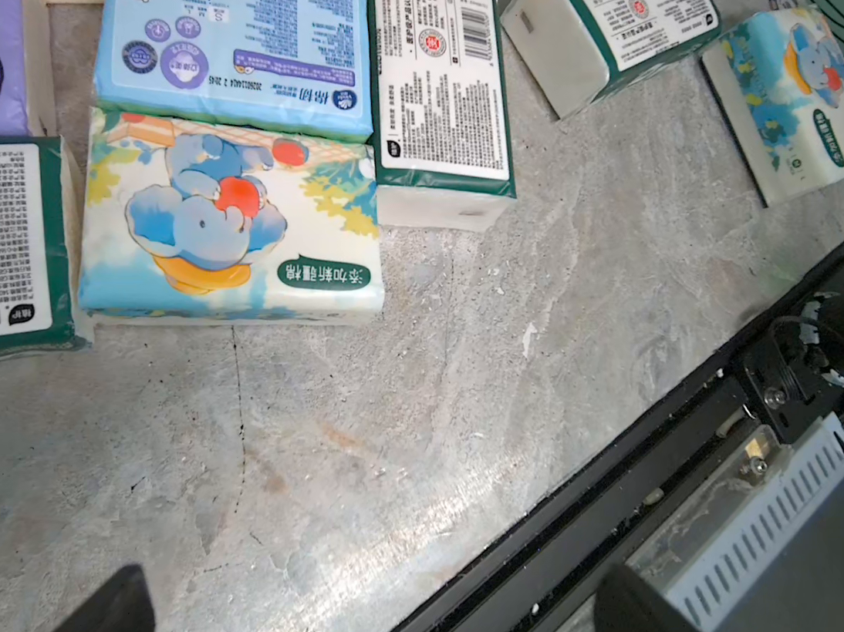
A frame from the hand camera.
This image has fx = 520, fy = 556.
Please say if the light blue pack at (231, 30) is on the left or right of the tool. Left.
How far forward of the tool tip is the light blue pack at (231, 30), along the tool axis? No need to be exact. 0.23 metres.
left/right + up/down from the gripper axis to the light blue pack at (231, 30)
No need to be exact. 0.07 metres to the left, 0.08 metres up.
